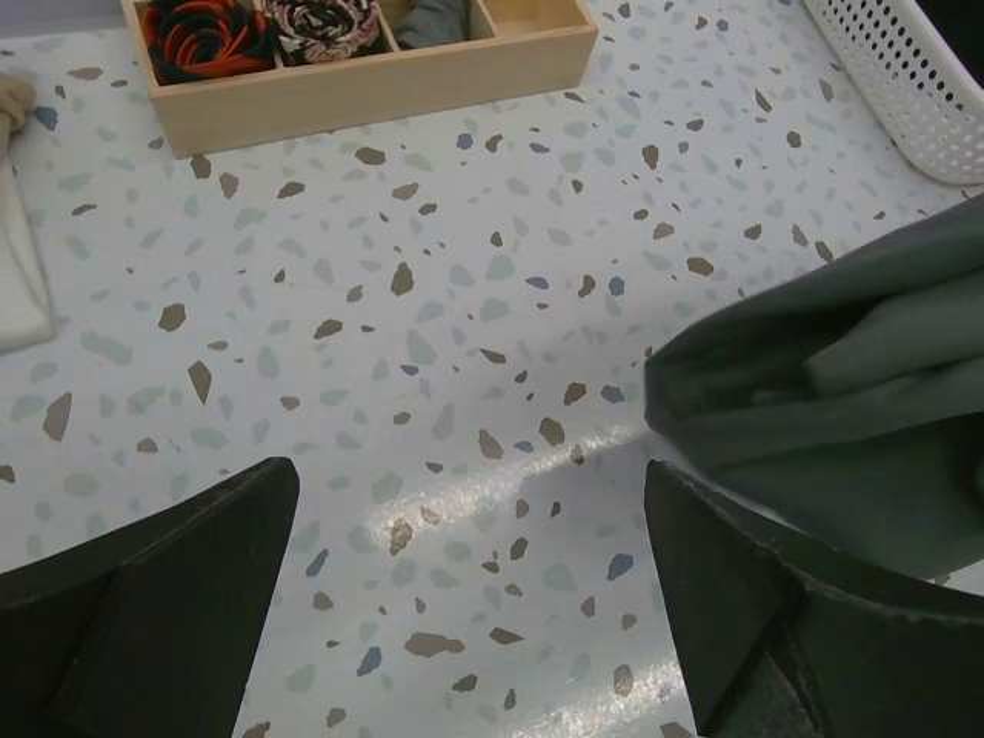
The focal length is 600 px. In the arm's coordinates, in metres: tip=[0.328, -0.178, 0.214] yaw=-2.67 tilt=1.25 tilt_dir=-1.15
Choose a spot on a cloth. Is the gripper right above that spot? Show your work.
Cloth: pixel (200, 39)
Where the gripper would land: (426, 559)
Gap right in the image: about -0.165 m
Gap up in the image: about 0.314 m
Image right, in the arm's axes = (cos(yaw), sin(yaw)) = (cos(-2.67), sin(-2.67)) = (-0.891, -0.454)
Image up, in the arm's axes = (-sin(yaw), cos(yaw)) = (0.454, -0.891)
Move = gap right * image right + gap up * image up = -0.165 * (-0.891, -0.454) + 0.314 * (0.454, -0.891) = (0.290, -0.205) m
Goal = tip + move = (0.328, -0.178) + (0.290, -0.205) = (0.618, -0.383) m
Distance to move = sqrt(0.290^2 + (-0.205)^2) = 0.355 m
Lined up (within 0.02 m)? 0.355 >= 0.02, so no
